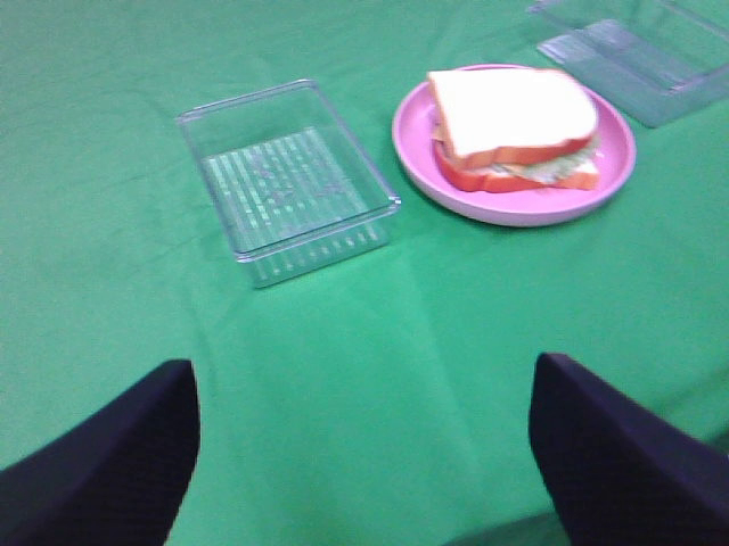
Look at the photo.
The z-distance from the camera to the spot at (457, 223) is 19.0 in.
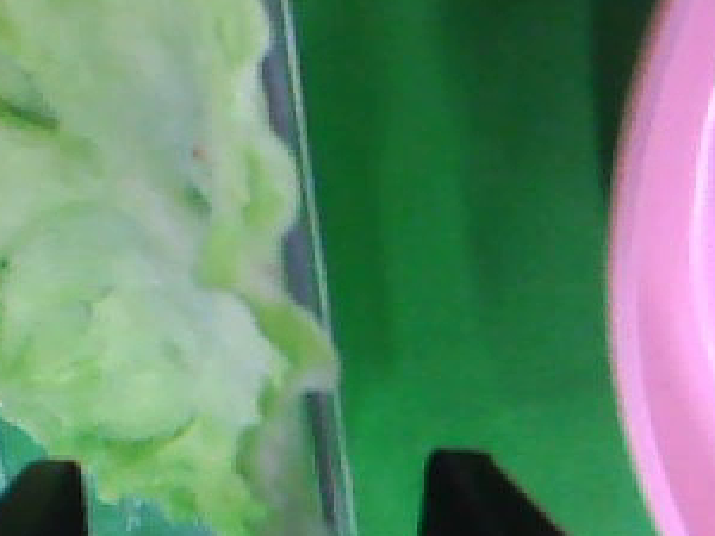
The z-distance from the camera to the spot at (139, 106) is 6.2 in.
